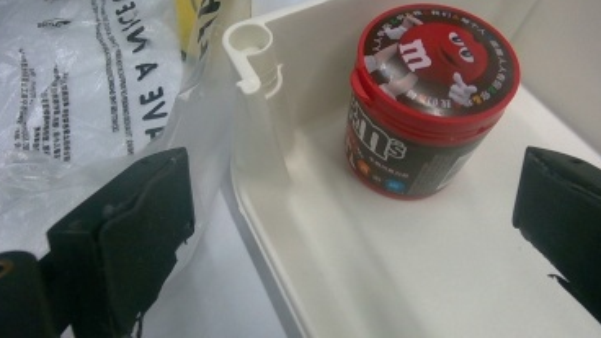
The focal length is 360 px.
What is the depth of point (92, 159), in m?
0.192
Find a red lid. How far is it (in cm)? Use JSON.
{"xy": [436, 72], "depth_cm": 13.4}
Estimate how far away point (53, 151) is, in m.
0.194
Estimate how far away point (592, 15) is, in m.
0.189
